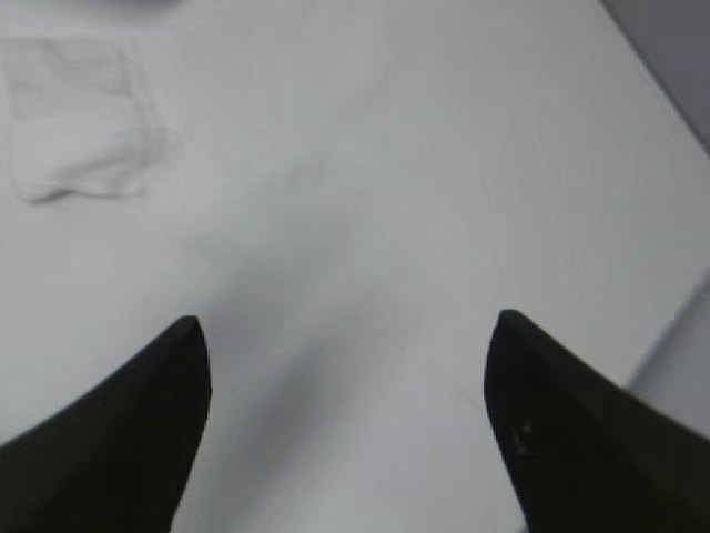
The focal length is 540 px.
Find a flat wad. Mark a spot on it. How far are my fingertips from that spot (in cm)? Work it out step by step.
Where the fingertips would meet: at (352, 360), depth ≈ 12.1 cm
Flat wad: at (78, 117), depth ≈ 28.6 cm
Ahead = object depth - fingertip depth = 28.6 - 12.1 = 16.5 cm
Right of the fingertips ≈ -14.4 cm
Down from the fingertips ≈ -9.3 cm
Total distance = √(ahead² + right² + down²) = √(16.5² + (-14.4)² + (-9.3)²) = 23.8 cm
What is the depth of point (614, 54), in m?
0.416
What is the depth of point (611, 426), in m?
0.076
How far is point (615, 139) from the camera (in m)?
0.432
